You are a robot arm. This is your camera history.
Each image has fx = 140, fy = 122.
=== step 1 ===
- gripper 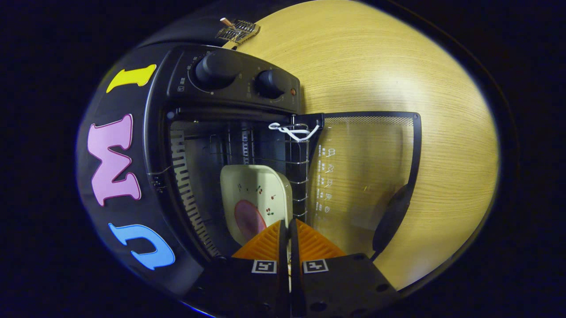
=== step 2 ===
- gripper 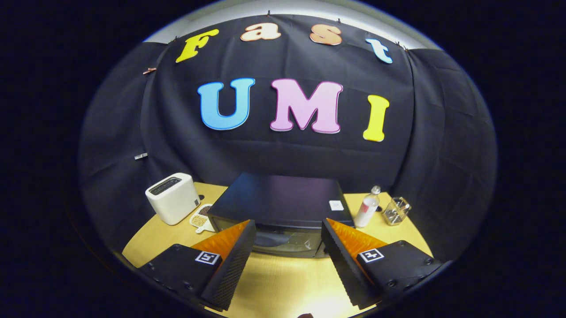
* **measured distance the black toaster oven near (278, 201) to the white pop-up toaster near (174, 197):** 392 millimetres
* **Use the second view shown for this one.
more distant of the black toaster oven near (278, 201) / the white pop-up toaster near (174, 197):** The white pop-up toaster
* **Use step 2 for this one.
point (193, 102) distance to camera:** 655 millimetres
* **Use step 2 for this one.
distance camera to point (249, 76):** 618 millimetres
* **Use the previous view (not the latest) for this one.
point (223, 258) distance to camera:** 63 millimetres
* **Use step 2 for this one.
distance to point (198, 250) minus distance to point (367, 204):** -347 millimetres
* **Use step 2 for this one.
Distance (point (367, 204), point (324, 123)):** 512 millimetres
